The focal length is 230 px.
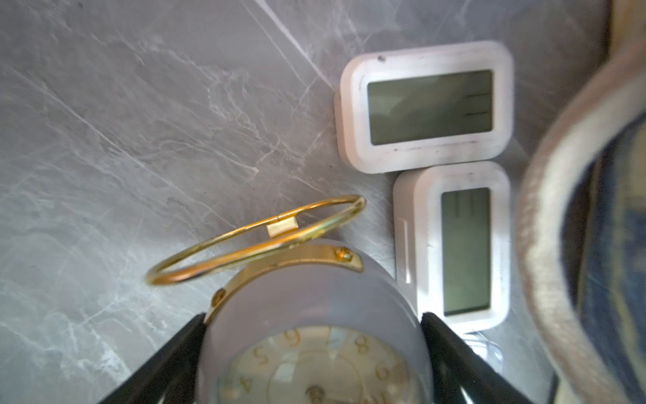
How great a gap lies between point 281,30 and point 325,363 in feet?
0.507

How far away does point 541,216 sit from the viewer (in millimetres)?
79

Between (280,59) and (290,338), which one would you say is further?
(280,59)

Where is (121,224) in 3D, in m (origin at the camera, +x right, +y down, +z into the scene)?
(-0.119, 0.015, 0.139)

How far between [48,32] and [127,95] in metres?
0.051

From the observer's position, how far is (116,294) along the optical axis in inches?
5.63

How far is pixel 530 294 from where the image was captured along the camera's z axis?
81 mm

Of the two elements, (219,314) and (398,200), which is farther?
(398,200)

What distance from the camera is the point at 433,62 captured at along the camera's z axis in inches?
4.35

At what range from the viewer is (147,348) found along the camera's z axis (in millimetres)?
148

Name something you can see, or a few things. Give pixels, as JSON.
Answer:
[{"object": "round lavender-grey alarm clock", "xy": [314, 287]}, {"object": "gold ring stand", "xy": [255, 240]}]

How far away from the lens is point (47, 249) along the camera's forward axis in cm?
13.8

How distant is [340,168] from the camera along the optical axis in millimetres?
143

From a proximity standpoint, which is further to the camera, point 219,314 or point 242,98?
point 242,98

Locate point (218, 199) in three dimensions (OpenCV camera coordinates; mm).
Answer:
(-61, 1, 141)

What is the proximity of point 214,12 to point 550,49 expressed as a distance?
20.9 centimetres

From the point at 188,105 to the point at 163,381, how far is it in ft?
0.415

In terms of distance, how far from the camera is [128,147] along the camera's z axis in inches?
5.30
